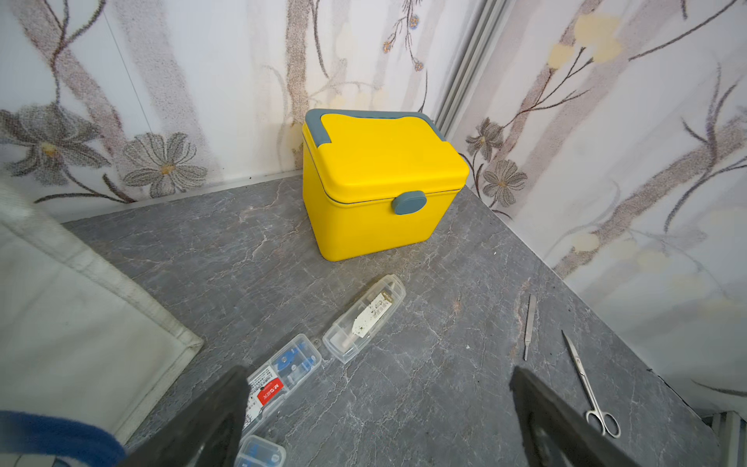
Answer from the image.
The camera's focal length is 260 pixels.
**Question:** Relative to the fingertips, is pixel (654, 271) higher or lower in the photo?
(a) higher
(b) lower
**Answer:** (a) higher

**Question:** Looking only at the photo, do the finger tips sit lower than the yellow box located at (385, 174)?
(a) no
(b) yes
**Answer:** (b) yes

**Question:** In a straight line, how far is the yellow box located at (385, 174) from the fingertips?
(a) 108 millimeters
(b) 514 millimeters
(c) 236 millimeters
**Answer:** (c) 236 millimeters

